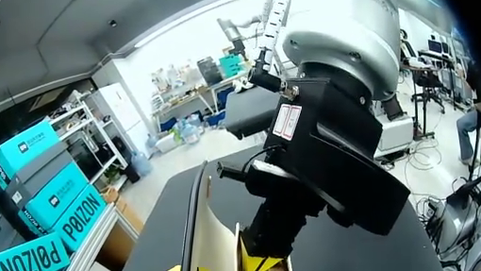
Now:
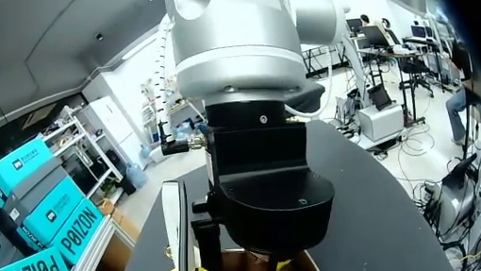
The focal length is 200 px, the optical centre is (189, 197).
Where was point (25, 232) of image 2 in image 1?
[27, 216]
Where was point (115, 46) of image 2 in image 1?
[128, 34]
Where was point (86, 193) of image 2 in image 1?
[90, 178]
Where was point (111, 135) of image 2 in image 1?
[119, 122]
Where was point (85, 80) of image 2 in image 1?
[96, 66]
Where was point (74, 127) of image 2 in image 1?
[82, 111]
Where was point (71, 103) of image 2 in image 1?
[80, 88]
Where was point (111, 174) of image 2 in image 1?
[116, 161]
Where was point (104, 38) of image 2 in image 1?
[117, 25]
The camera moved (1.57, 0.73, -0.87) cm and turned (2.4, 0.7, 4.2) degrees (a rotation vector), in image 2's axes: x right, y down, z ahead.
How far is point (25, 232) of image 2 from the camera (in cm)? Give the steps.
Match in image 1: (27, 216)
Lens distortion: too large to triangulate
Estimated depth ≈ 70.5 cm
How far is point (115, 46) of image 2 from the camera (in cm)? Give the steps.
Match in image 1: (128, 34)
Lens distortion: too large to triangulate
Estimated depth ≈ 360.3 cm
